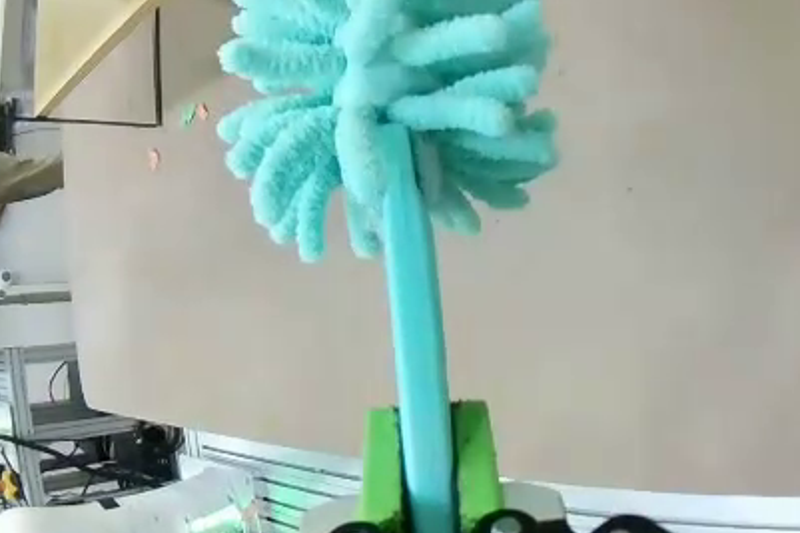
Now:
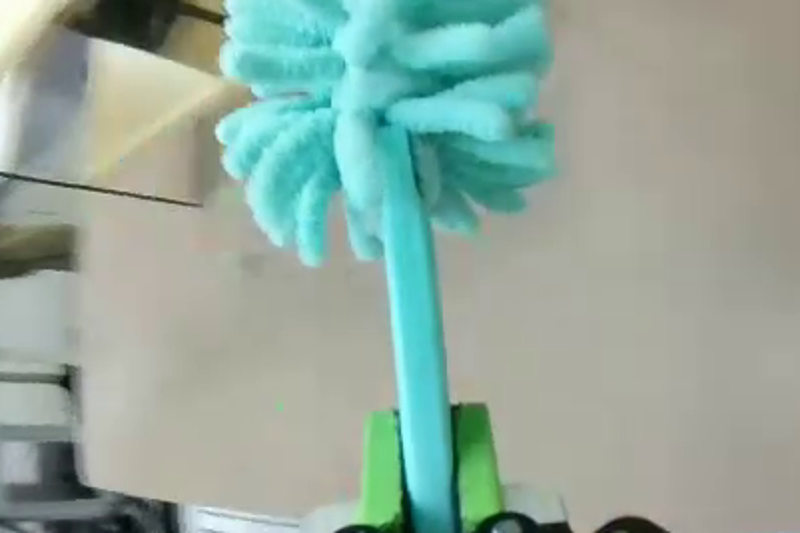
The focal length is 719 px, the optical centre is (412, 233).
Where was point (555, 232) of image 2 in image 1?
hidden
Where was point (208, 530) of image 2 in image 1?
[212, 448]
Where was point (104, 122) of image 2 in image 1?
[52, 57]
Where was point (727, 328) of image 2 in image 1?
[660, 262]
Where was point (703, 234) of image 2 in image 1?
[634, 155]
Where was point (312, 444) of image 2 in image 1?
[268, 370]
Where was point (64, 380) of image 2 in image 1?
hidden
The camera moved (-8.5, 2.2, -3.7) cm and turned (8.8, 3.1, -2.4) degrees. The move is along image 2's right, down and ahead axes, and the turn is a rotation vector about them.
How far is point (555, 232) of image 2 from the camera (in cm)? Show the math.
In image 1: hidden, so can't triangulate
Depth by eye ≈ 53.0 cm
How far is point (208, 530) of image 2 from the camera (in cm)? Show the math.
In image 1: (212, 448)
Lens distortion: too large to triangulate
Depth by eye ≈ 102.8 cm
